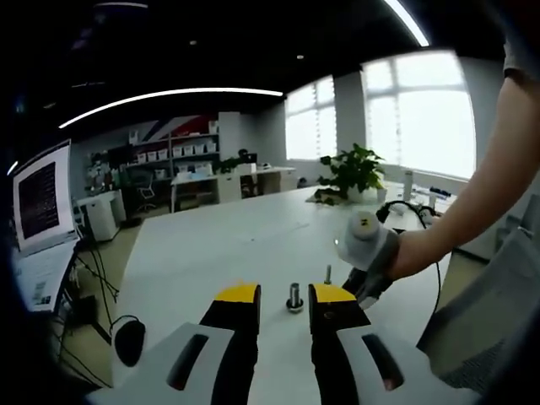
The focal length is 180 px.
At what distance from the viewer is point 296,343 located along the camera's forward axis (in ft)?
0.79

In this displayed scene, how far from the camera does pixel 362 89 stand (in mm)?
2327

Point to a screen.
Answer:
(40,197)

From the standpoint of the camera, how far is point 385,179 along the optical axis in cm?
244.8

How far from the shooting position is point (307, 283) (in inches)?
15.84

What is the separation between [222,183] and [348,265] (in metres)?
2.84

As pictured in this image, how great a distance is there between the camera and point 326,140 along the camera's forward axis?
11.445 feet

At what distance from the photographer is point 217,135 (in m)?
5.11

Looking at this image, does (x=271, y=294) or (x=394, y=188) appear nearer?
(x=271, y=294)

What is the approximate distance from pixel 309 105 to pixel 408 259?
433.7cm

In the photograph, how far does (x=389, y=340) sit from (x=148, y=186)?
576.6 centimetres

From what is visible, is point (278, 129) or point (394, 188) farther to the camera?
point (278, 129)

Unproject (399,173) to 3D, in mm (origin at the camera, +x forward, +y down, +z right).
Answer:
(2210, -489, 1749)

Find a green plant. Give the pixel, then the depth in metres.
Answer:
(353, 170), 0.979 metres

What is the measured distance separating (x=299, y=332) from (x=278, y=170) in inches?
127.42

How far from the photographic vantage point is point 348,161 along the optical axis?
105.6 cm

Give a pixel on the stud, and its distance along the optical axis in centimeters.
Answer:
(294,296), 30.6 centimeters

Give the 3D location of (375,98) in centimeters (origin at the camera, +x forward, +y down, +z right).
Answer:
(224.7, -177.4, 153.1)

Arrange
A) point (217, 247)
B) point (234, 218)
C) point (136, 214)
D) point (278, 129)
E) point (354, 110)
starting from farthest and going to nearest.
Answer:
1. point (278, 129)
2. point (136, 214)
3. point (354, 110)
4. point (234, 218)
5. point (217, 247)

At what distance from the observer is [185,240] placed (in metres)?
0.63
